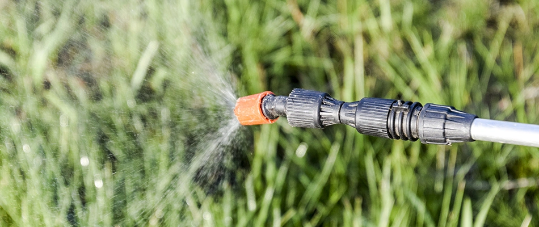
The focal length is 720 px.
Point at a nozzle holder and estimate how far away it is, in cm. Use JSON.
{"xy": [360, 116], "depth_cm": 40.2}
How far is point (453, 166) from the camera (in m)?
0.560
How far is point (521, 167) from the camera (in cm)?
55.7
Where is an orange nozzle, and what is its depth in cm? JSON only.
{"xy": [252, 109], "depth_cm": 44.6}
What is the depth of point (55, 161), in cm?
46.3
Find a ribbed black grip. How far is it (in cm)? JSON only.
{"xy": [443, 125], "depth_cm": 37.7}
